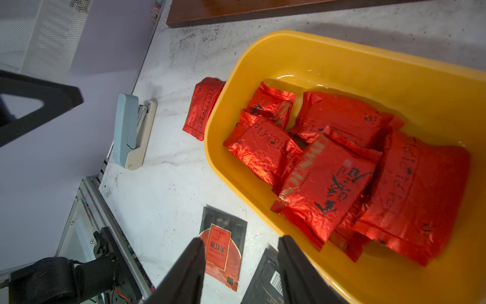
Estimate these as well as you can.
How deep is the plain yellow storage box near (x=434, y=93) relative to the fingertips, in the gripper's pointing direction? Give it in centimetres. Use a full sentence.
The approach depth from the fingertips to the plain yellow storage box near (x=434, y=93) is about 7.2 centimetres.
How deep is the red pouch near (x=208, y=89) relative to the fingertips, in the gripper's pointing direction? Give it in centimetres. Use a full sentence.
The approach depth from the fingertips to the red pouch near (x=208, y=89) is about 24.4 centimetres.
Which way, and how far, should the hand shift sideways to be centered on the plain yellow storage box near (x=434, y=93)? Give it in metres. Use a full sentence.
The left-right offset of the plain yellow storage box near (x=434, y=93) with respect to the end effector is 0.147 metres to the right.
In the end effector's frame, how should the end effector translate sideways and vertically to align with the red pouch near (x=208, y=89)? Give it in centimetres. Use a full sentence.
The in-plane displacement from the gripper axis to the red pouch near (x=208, y=89) amounts to 5.7 centimetres to the left and 4.1 centimetres up.
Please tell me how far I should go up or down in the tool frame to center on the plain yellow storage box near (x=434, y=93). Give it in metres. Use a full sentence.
The TCP, moving up or down in the gripper's own frame to center on the plain yellow storage box near (x=434, y=93), needs to go 0.065 metres up.
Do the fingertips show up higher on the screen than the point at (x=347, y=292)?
Yes.
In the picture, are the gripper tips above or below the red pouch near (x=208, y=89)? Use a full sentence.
The gripper tips appear below the red pouch near (x=208, y=89) in the picture.
